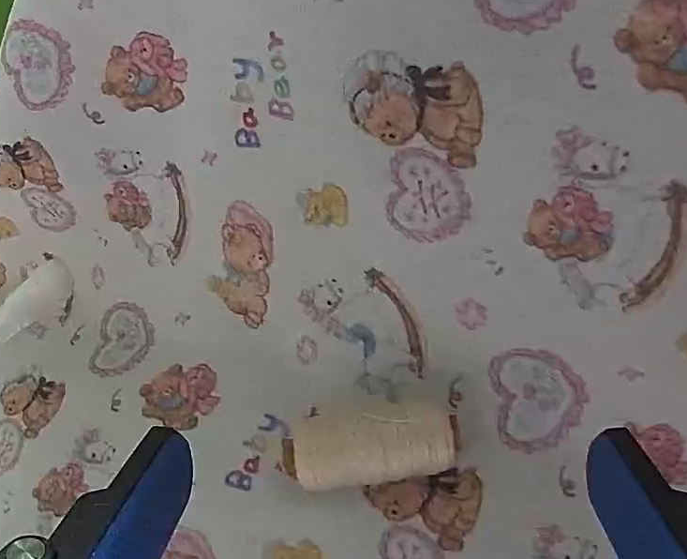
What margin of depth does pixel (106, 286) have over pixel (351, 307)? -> about 51 mm
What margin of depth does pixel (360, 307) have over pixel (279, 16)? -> about 41 mm
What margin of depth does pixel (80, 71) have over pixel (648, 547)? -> about 105 mm
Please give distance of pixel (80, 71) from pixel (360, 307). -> about 131 mm
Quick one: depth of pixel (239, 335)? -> about 221 mm
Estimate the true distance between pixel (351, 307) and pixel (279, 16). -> about 98 mm
